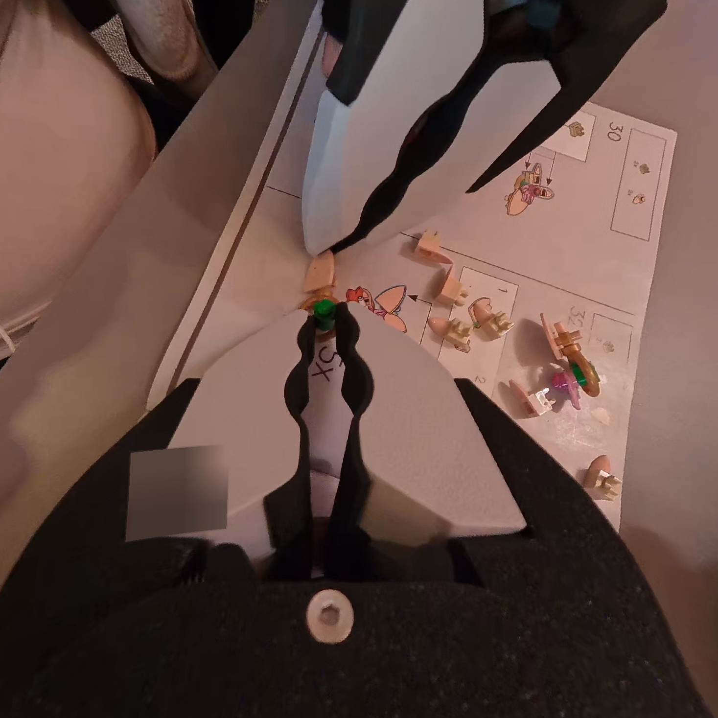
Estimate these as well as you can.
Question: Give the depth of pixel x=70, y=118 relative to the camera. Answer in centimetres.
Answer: 19.4

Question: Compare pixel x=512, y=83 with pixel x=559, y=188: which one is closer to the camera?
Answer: pixel x=512, y=83

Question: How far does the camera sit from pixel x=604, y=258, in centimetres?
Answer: 17.6

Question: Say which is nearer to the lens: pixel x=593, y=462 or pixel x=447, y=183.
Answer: pixel x=447, y=183

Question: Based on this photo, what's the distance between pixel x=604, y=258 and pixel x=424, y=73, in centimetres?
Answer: 11.9

